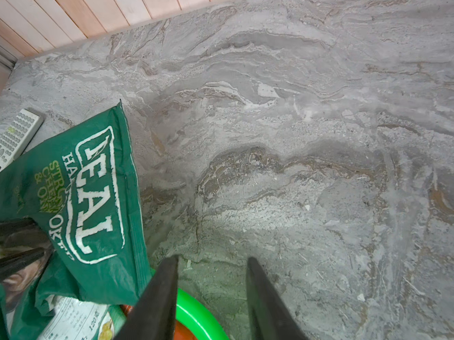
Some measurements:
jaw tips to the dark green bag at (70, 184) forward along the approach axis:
12.3 centimeters
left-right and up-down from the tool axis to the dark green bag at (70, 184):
left 14.3 centimeters and down 5.4 centimeters
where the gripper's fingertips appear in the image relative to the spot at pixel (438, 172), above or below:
below
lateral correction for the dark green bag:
left
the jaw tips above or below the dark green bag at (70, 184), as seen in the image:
below
